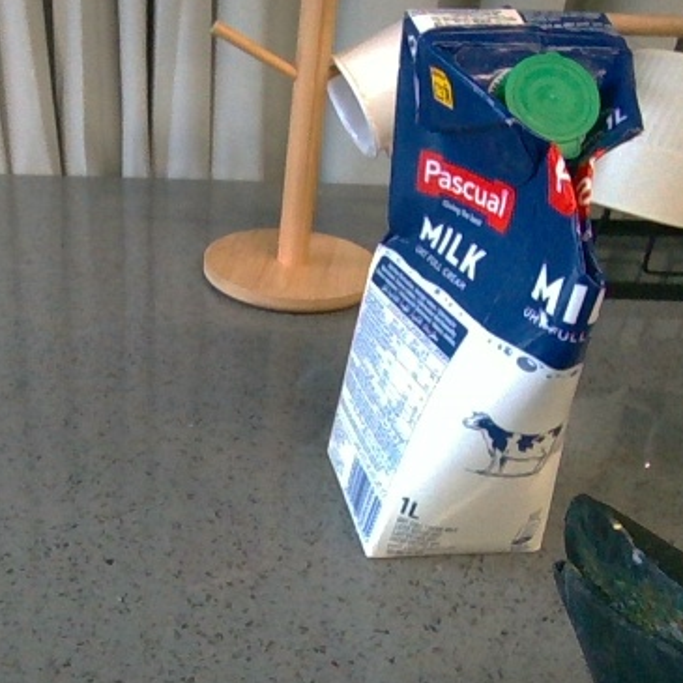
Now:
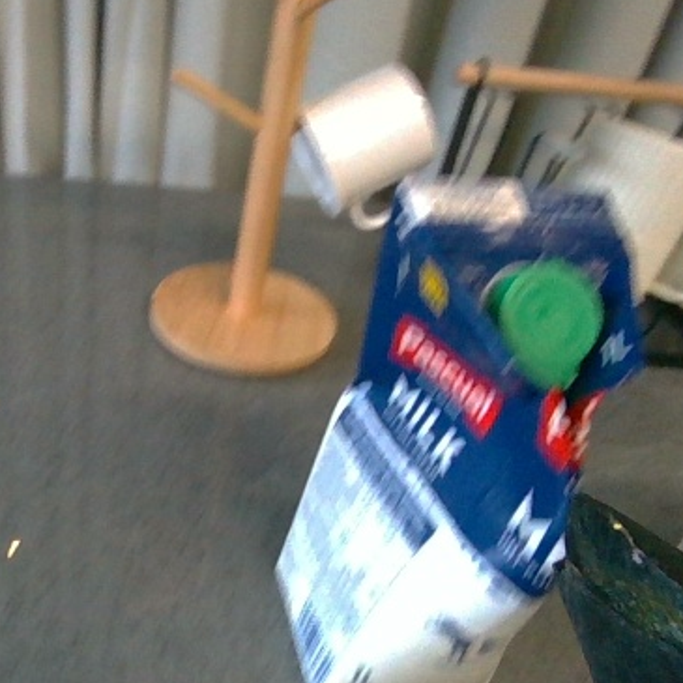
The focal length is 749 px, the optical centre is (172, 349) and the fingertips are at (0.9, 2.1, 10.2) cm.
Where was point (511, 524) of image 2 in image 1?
[533, 294]
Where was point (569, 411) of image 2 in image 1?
[576, 168]
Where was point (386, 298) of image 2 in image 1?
[406, 129]
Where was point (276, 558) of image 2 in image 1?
[327, 441]
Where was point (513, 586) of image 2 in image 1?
[540, 355]
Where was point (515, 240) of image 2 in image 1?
[516, 47]
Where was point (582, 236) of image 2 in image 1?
[581, 43]
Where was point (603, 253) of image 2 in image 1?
[601, 58]
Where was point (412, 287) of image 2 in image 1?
[427, 101]
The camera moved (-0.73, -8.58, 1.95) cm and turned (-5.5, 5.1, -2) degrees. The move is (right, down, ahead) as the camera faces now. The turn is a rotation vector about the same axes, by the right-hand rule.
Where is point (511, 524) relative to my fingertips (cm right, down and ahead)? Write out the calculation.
Match in image 1: (533, 294)
Lens distortion: small
Corrected for the turn = (533, 294) rotated by (5.5, -5.1, 2) degrees = (460, 236)
Disparity in y = 236 - 524 = -288 px
Pixels from centre = 236 - 349 = -113 px
Depth = (focal length · move down - pixels from centre · move ahead) / disparity = (749 · (-8.58) - (-113) · 1.95) / (-288) = (-6426.42 - (-220.35)) / (-288) = -6206.07 / (-288) = 21.5 cm
Right of the camera = (x - centre x) · depth / focal length = (511 - 172) · 21.5 / 749 = 9.7 cm
Down from the camera = (y - centre y) · depth / focal length = (524 - 349) · 21.5 / 749 = 5.0 cm
Offset = (right, down, depth) - fingertips = (9.7, 5.0, 21.5) - (0.9, 2.1, 10.2) = (8.8, 2.9, 11.3) cm
Between the fingers? no
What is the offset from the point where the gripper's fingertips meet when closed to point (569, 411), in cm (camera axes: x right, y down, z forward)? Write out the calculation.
Match in image 1: (576, 168)
Lens distortion: small
Corrected for the turn = (576, 168) rotated by (5.5, -5.1, 2) degrees = (510, 113)
Disparity in y = 113 - 411 = -298 px
Pixels from centre = 113 - 349 = -236 px
Depth = (focal length · move down - pixels from centre · move ahead) / disparity = (749 · (-8.58) - (-236) · 1.95) / (-298) = (-6426.42 - (-460.2)) / (-298) = -5966.22 / (-298) = 20.0 cm
Right of the camera = (x - centre x) · depth / focal length = (569 - 172) · 20.0 / 749 = 10.6 cm
Down from the camera = (y - centre y) · depth / focal length = (411 - 349) · 20.0 / 749 = 1.7 cm
Offset = (right, down, depth) - fingertips = (10.6, 1.7, 20.0) - (0.9, 2.1, 10.2) = (9.7, -0.4, 9.8) cm
Between the fingers? no
